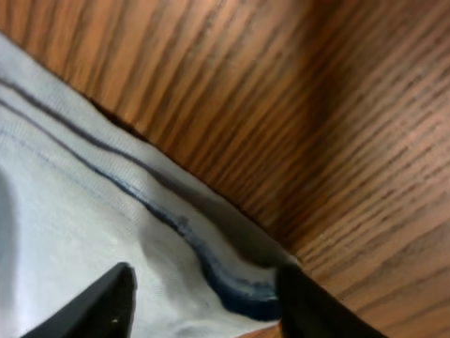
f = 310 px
Depth-wise, along the approach, the cloth at [48, 198] lies in front of the fingers by 22 mm.
In this image, the cloth at [48, 198] sits on the gripper's left.
In the wrist camera image, the vertical offset of the cloth at [48, 198] from the gripper's pointing line is 16 mm up.
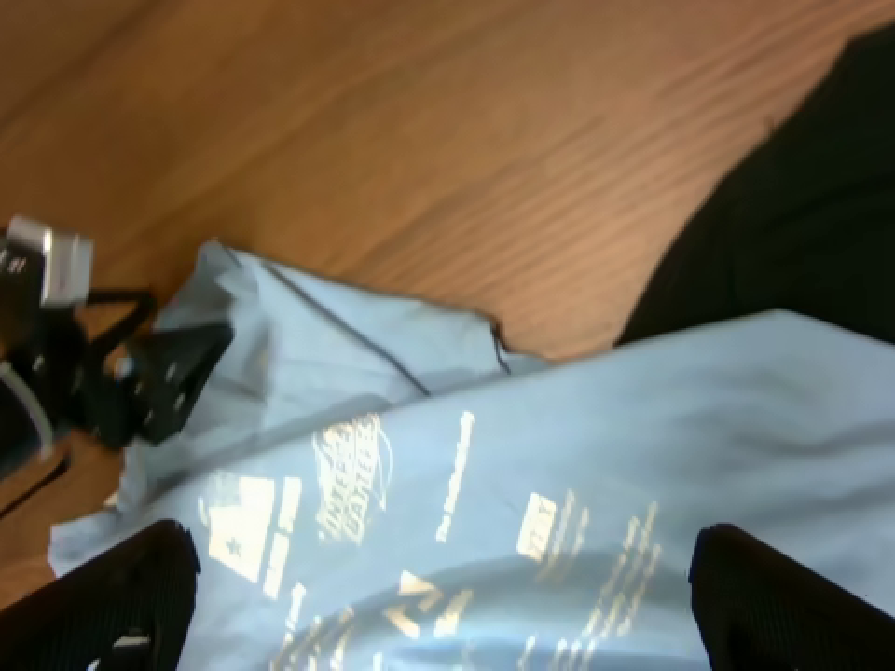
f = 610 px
Depth-wise, along the approach, the blue fabric at [444, 528] lies in front of the fingers by 245 mm.
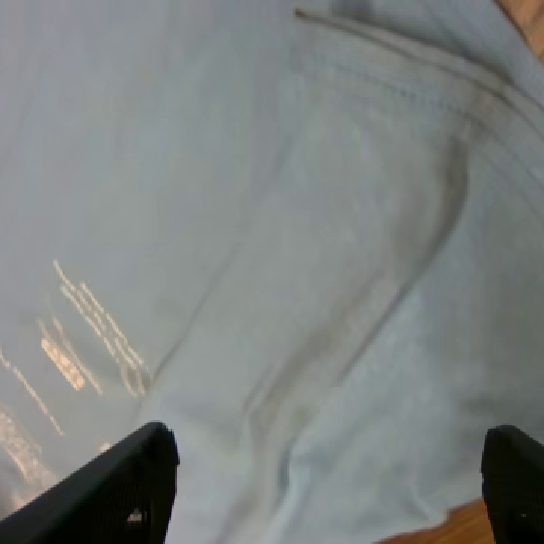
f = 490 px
Depth-wise, along the approach, the cloth at [287, 233] lies in front of the fingers by 122 mm.
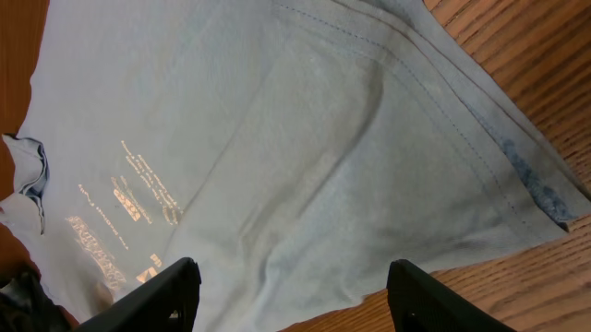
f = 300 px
Depth-wise, along the approach, the cloth at [286, 141] lies in front of the fingers by 115 mm.
